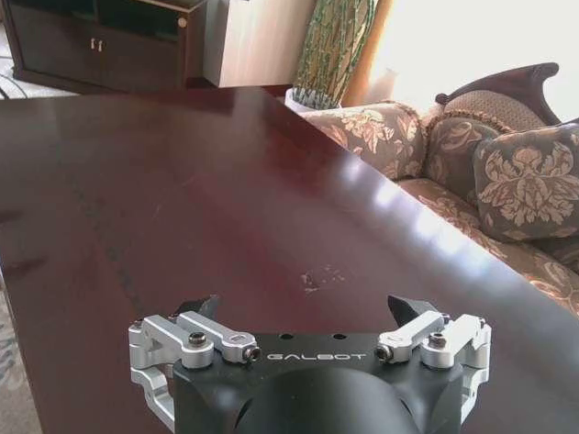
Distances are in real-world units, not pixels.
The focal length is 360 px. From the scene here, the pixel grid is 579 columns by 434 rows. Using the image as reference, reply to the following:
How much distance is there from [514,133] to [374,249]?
1.136 m

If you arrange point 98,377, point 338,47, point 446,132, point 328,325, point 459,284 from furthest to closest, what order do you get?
point 338,47
point 446,132
point 459,284
point 328,325
point 98,377

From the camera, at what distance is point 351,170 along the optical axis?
51.9 centimetres

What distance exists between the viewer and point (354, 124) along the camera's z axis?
3.967ft

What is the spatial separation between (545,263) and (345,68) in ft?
4.310

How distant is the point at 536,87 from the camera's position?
1.373m

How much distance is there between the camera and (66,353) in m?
0.234

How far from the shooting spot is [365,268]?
36.7 centimetres

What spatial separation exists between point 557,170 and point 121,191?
1242 millimetres

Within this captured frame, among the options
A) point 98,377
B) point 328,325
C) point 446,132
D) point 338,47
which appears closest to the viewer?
point 98,377

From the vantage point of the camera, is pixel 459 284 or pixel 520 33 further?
pixel 520 33

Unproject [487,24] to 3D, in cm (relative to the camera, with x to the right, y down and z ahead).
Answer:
(107.9, -105.0, 195.1)

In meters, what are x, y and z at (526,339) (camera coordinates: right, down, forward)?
(0.228, 0.118, 0.342)

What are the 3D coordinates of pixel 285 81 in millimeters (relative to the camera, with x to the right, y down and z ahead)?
(-29, -1086, 2872)

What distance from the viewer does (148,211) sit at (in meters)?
0.357

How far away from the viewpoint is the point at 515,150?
116.9 centimetres

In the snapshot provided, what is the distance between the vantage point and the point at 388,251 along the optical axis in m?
0.395

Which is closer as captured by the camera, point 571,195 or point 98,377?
point 98,377

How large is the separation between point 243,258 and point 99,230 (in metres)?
0.133

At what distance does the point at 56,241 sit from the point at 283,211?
0.222 m

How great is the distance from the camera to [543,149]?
1.132 m

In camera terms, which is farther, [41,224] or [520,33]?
[520,33]

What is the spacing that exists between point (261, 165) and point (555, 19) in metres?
2.041
